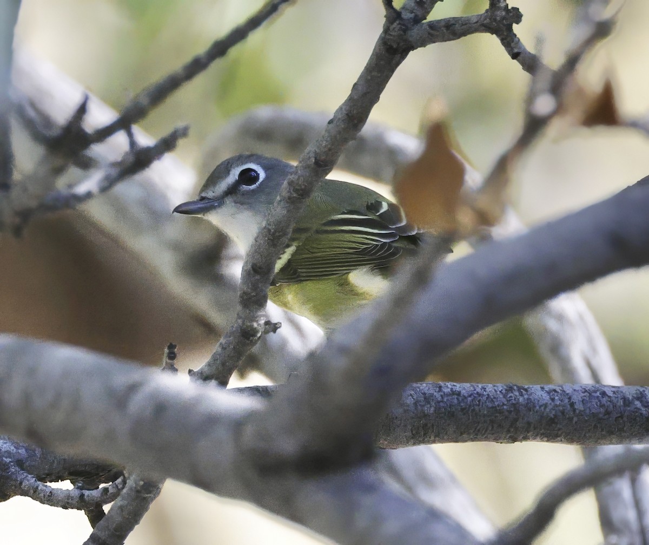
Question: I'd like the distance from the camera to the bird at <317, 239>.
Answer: Its depth is about 28.6 cm.

